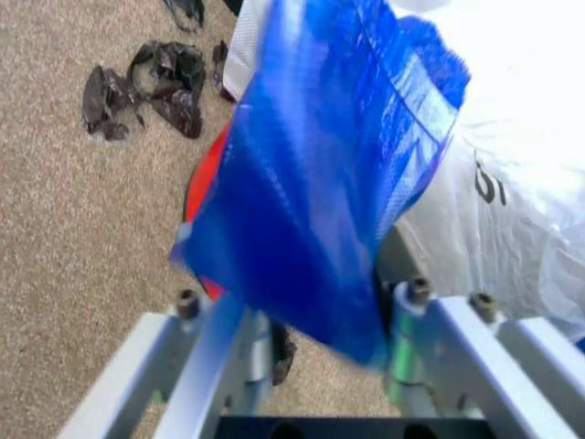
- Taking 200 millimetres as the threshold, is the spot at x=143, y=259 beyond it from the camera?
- Yes.
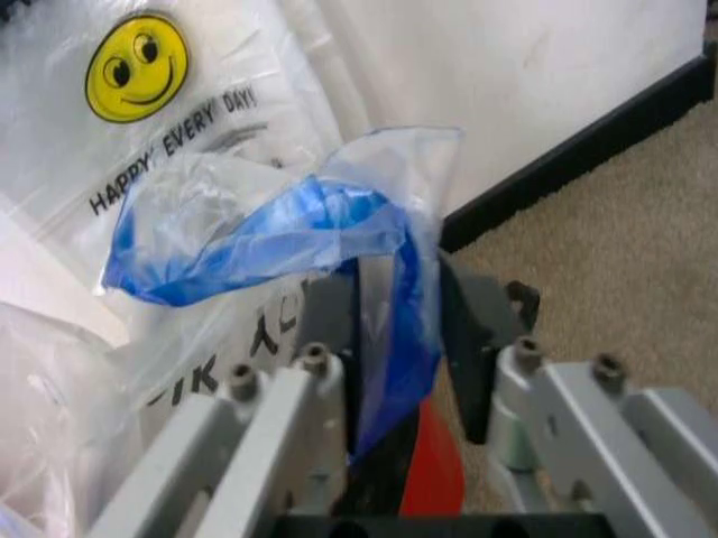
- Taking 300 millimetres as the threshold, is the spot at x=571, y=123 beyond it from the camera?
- Yes.
